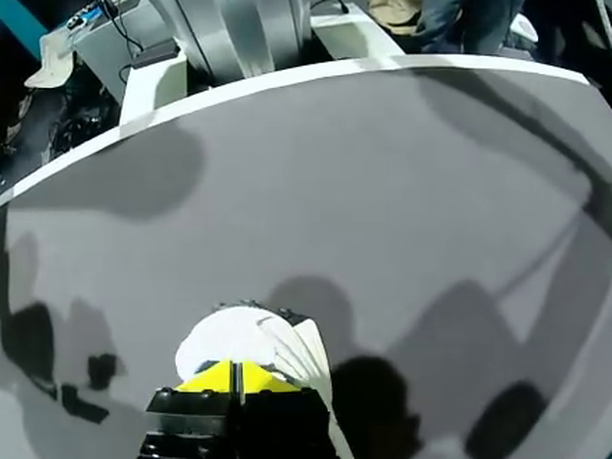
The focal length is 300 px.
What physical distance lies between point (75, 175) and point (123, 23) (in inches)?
27.85

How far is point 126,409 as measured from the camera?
20.7cm

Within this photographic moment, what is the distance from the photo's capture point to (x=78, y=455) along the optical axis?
179mm

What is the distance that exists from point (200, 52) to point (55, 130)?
5.683ft

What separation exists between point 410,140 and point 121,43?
979 millimetres

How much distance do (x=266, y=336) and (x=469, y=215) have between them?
23.6 cm

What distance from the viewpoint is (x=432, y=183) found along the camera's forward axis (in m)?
0.28

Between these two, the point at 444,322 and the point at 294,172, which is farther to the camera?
the point at 294,172

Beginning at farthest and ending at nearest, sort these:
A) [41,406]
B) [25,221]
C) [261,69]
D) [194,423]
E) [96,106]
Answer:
[96,106]
[261,69]
[25,221]
[41,406]
[194,423]

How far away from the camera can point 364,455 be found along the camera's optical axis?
7.45 inches

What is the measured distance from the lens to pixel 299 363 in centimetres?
13.4

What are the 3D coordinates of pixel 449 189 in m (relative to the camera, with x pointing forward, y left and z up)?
(0.276, -0.149, 0.043)

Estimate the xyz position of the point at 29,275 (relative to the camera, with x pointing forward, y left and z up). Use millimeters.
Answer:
(269, 374, -56)

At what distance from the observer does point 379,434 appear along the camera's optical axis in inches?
7.72

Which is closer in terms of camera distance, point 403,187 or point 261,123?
point 403,187

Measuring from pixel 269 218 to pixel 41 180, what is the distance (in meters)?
0.41

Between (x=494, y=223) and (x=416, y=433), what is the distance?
209 millimetres

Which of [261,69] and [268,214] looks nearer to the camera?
[268,214]

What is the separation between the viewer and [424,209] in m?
0.27

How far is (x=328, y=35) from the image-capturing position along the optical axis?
0.73 m

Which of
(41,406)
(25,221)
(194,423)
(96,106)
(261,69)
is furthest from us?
(96,106)

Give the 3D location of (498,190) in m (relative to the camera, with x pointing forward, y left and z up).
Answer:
(0.273, -0.214, 0.046)

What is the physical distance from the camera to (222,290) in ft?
0.82
